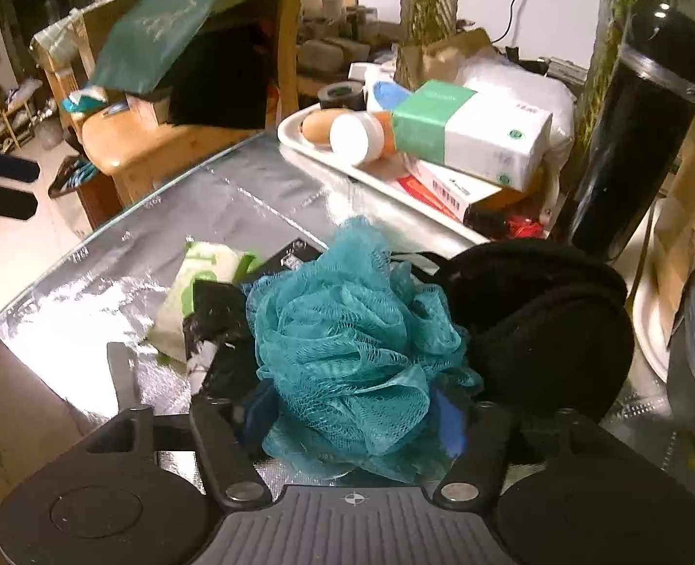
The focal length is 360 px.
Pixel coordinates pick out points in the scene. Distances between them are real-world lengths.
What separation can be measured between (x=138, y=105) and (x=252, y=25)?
10.87 inches

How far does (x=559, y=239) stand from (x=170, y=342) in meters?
0.314

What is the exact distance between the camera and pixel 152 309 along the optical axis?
0.276 m

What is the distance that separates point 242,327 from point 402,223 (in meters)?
0.183

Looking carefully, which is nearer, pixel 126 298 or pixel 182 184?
pixel 126 298

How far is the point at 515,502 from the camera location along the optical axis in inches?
1.92

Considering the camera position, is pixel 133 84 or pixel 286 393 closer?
pixel 286 393

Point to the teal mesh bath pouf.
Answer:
[349, 336]

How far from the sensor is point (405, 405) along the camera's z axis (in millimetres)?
119

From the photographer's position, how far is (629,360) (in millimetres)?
168

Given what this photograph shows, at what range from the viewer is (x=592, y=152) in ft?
0.687

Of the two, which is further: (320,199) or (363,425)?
(320,199)

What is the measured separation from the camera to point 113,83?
57.5 centimetres

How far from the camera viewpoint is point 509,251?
18.9 centimetres

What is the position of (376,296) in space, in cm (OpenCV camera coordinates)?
(1.1, 0.5, 13.6)

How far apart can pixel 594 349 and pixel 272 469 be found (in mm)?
197

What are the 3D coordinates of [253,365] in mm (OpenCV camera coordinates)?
(-52, 45, 195)

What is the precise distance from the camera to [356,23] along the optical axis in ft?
2.796
